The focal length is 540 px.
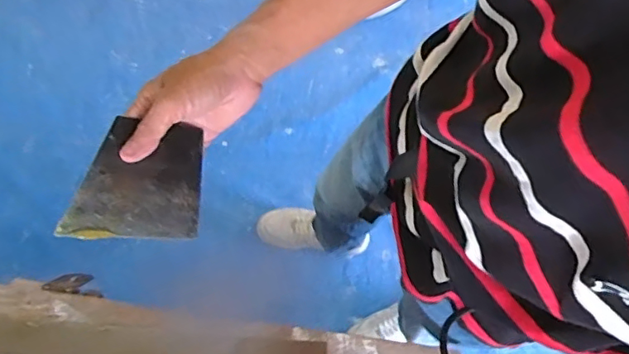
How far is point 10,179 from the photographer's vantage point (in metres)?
1.35

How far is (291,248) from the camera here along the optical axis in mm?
1350

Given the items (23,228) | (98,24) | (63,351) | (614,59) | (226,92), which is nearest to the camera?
(614,59)

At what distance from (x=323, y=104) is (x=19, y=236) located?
84.8cm

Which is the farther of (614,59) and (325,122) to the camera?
(325,122)

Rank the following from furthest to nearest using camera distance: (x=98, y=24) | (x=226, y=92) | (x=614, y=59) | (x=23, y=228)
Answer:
(x=98, y=24) → (x=23, y=228) → (x=226, y=92) → (x=614, y=59)

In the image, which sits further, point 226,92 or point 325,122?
point 325,122

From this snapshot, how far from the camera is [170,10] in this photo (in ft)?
5.40

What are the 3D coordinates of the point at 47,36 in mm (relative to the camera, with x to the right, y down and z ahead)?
(-801, -421, 1617)

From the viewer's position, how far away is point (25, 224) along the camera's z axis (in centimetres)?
133.4

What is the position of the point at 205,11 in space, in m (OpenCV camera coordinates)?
(-0.332, -0.503, 1.642)

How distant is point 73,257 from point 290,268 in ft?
1.78

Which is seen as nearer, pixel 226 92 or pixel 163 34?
pixel 226 92

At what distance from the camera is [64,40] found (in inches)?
63.11

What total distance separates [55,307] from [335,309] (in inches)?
32.17

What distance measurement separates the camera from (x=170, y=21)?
1631 mm

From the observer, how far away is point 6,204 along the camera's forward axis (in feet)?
4.37

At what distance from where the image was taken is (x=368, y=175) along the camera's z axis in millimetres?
653

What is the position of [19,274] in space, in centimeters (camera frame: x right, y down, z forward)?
(-71.7, 23.6, 130.9)

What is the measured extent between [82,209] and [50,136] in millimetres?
1128

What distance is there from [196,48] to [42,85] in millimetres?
444

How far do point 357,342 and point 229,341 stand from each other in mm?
138

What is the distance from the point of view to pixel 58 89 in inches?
59.96
